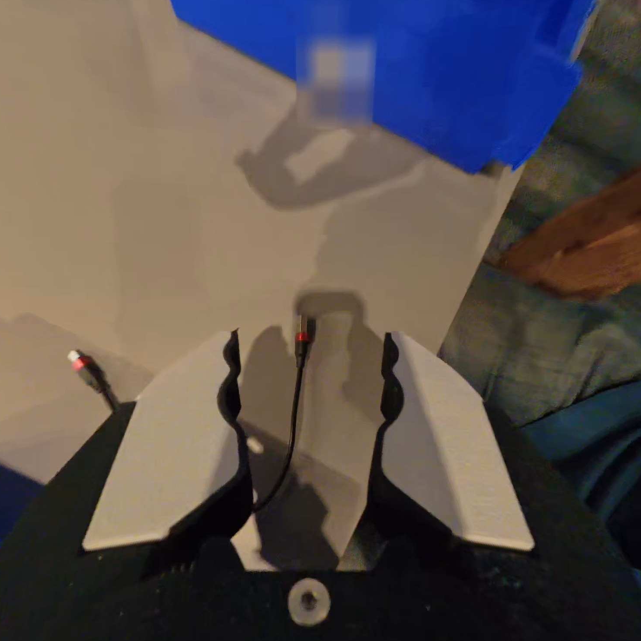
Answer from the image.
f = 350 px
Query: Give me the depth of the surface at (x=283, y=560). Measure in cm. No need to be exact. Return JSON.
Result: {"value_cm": 21}
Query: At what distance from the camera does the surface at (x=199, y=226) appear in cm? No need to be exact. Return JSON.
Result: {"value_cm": 26}
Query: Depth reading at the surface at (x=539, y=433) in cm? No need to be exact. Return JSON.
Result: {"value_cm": 40}
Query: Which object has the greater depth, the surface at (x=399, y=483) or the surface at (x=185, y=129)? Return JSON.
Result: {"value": "surface at (x=185, y=129)"}
